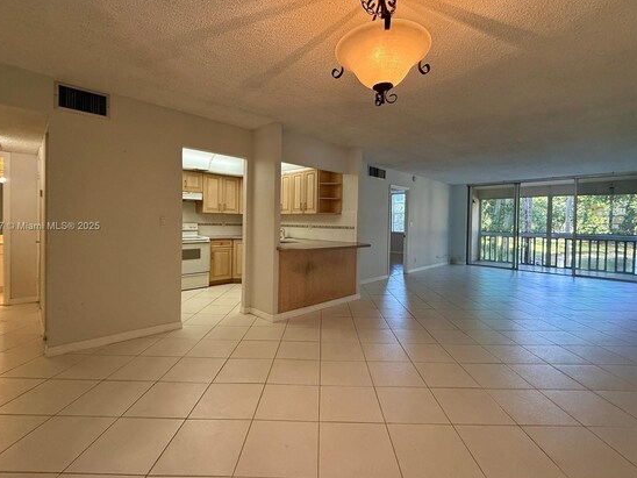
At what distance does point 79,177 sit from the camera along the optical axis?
2775mm

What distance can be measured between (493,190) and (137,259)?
8.89m

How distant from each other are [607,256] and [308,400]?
28.2ft

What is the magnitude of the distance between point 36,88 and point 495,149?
570cm

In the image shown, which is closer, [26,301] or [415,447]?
[415,447]

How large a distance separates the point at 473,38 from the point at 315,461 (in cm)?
272

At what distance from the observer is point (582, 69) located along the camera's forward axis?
2171 millimetres

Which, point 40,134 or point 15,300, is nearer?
point 40,134

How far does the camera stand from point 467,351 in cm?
294

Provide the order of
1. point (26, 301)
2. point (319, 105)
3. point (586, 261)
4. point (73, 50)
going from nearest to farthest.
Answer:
point (73, 50), point (319, 105), point (26, 301), point (586, 261)

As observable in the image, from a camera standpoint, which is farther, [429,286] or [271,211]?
[429,286]

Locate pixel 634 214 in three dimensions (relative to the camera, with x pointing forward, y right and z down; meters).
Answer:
(6.46, 7.12, -0.56)

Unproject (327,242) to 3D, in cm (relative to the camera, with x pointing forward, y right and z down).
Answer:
(506, 16, 5)

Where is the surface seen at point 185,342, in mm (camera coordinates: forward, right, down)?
(3114, -1373, 1063)

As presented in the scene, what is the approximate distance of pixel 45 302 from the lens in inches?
106

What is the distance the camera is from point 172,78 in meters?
2.48

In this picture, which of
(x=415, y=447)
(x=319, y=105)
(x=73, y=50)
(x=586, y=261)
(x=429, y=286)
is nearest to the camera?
(x=415, y=447)

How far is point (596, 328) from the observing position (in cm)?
358

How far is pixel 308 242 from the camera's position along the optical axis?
16.4 feet

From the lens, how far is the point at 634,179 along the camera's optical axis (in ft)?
20.8

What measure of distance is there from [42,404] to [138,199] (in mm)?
1858

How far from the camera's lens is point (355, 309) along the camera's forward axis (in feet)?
14.2

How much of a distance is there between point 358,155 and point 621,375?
3.88 m
